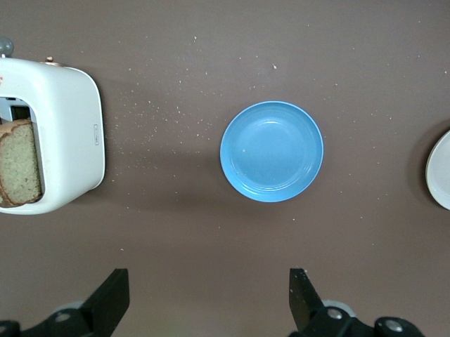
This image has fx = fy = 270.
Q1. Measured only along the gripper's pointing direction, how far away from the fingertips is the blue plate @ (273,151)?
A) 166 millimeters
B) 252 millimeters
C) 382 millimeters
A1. C

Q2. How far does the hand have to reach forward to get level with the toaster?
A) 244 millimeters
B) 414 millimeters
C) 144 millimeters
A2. A

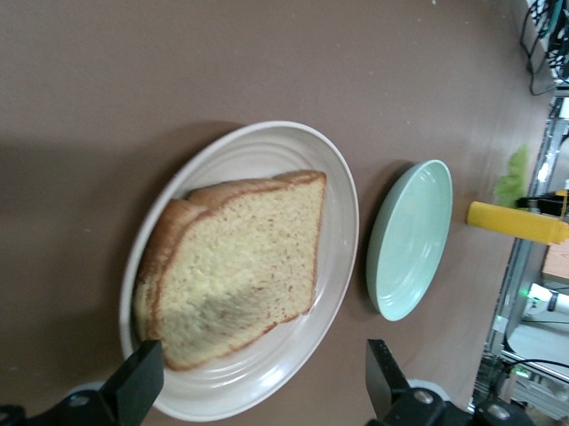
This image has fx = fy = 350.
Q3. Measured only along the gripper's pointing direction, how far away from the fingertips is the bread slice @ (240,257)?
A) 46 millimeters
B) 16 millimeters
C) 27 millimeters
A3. A

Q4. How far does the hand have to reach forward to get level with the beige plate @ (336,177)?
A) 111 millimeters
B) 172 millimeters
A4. A

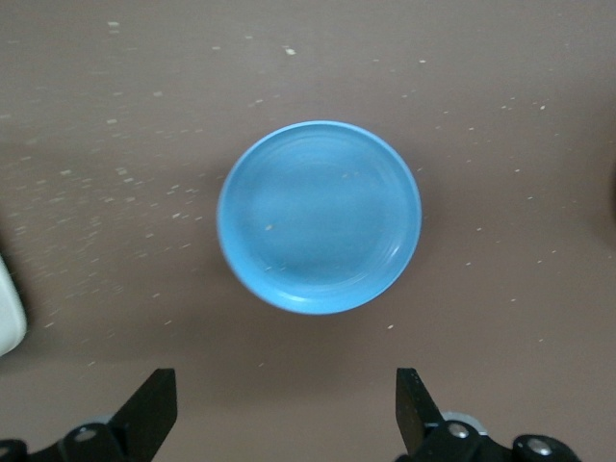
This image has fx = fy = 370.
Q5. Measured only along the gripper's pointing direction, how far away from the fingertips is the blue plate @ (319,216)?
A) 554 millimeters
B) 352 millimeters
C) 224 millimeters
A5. C

